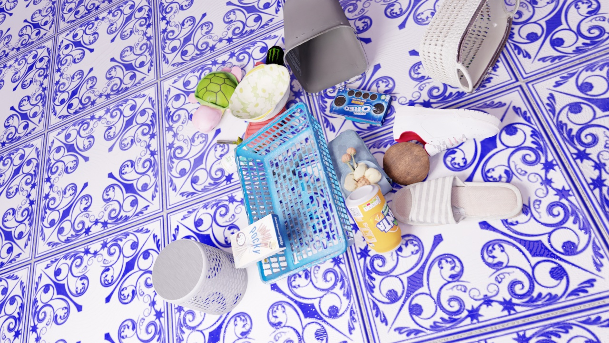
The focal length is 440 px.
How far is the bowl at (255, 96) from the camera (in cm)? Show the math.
Edges: (231, 96), (288, 96)
True span across the view ≈ 15.6 cm
Apparent span = 288 - 231 = 57 px
Distance = focal length · true span / apparent span = 440 · 15.6 / 57 = 120.4 cm
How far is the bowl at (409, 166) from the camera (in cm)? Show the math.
Edges: (382, 162), (429, 163)
True span across the view ≈ 10.9 cm
Apparent span = √((429 - 382)² + (163 - 162)²) = 47 px
Distance = focal length · true span / apparent span = 440 · 10.9 / 47 = 102.0 cm
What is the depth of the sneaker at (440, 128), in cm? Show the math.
Edges: (392, 127), (497, 133)
True span across the view ≈ 24.2 cm
Apparent span = √((497 - 392)² + (133 - 127)²) = 105 px
Distance = focal length · true span / apparent span = 440 · 24.2 / 105 = 101.4 cm
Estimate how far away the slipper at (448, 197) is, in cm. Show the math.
Edges: (391, 206), (521, 194)
True span across the view ≈ 28.4 cm
Apparent span = √((521 - 391)² + (206 - 194)²) = 131 px
Distance = focal length · true span / apparent span = 440 · 28.4 / 131 = 95.4 cm
